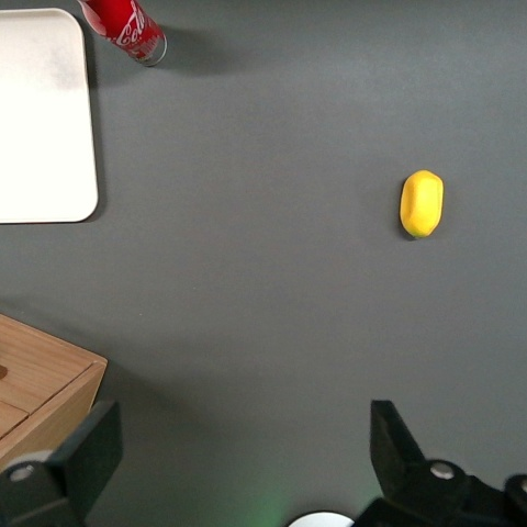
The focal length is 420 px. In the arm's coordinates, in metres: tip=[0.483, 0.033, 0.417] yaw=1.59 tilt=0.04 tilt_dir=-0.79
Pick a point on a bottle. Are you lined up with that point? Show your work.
Bottle: at (120, 21)
Going straight down, the gripper lands at: (271, 254)
Gap right in the picture ≈ -0.145 m
Gap up in the picture ≈ 0.255 m
Picture right, in the arm's axes = (cos(yaw), sin(yaw)) = (cos(1.59), sin(1.59)) = (-0.019, 1.000)
Picture up, in the arm's axes = (-sin(yaw), cos(yaw)) = (-1.000, -0.019)
Move = gap right × picture right + gap up × picture up = -0.145 × (-0.019, 1.000) + 0.255 × (-1.000, -0.019) = (-0.252, -0.150) m
Target = tip + move = (0.483, 0.033) + (-0.252, -0.150) = (0.231, -0.117) m
Distance to move = √((-0.252)² + (-0.150)²) = 0.293 m
Lined up (within 0.02 m)? 0.293 ≥ 0.02, so no
